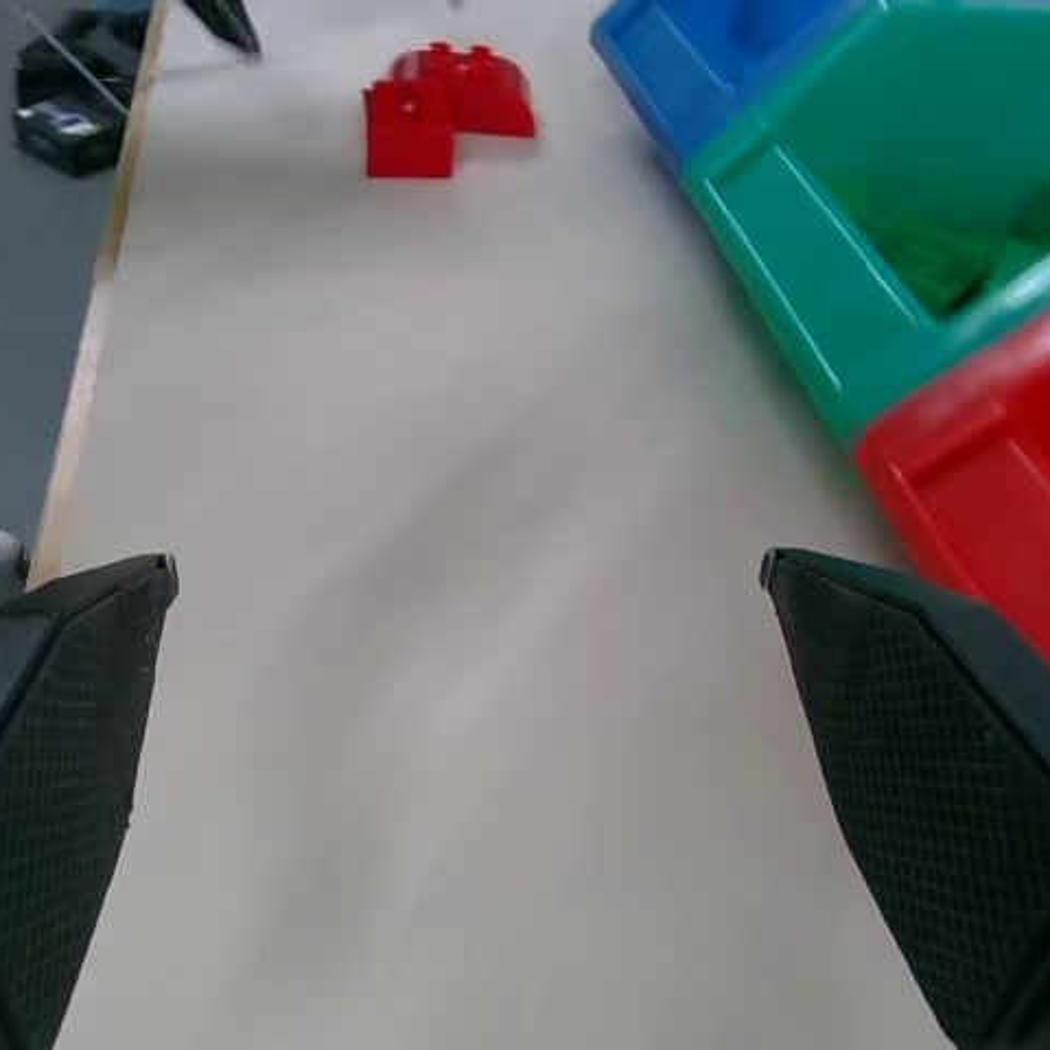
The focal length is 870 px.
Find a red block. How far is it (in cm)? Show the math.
Location: (410, 130)
Edges: (366, 130), (453, 130)
Apparent size = 453 - 366 = 87 px
Physical size ≈ 3.0 cm
Depth = focal length × physical size / apparent size = 870 × 3.0 / 87 = 30.0 cm
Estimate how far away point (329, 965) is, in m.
0.13
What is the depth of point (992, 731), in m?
0.06
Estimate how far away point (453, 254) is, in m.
0.27
